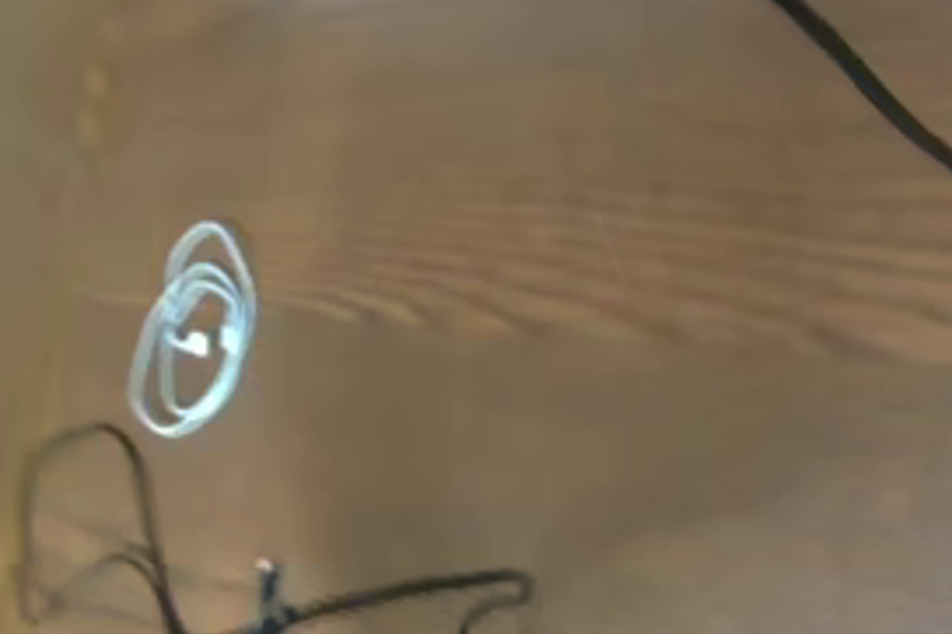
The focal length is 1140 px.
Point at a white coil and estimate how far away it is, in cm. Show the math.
Pixel: (201, 278)
Endpoints: (163, 436), (230, 233)
Size in pixels = sqrt((230 - 163)^2 + (436 - 233)^2) = 214 px
Physical size: about 16.3 cm
Distance = focal length * physical size / size in pixels = 1140 * 16.3 / 214 = 86.8 cm
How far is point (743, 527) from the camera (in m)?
0.49
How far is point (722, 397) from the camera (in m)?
0.51
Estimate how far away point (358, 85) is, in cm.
74.5
